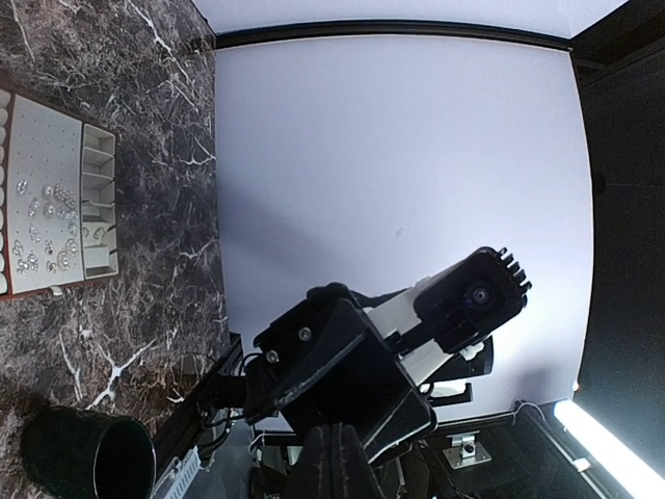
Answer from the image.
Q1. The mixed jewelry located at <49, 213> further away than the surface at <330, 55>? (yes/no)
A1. No.

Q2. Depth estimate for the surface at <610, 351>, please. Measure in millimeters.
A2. Around 1724 millimeters.

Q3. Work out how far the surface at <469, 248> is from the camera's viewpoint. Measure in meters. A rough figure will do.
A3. Around 0.79 meters.

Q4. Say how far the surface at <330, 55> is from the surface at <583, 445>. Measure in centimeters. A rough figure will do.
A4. Around 104 centimeters.

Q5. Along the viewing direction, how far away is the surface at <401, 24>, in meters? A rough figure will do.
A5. Around 0.73 meters.

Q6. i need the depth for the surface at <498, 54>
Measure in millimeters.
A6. Around 745 millimeters.

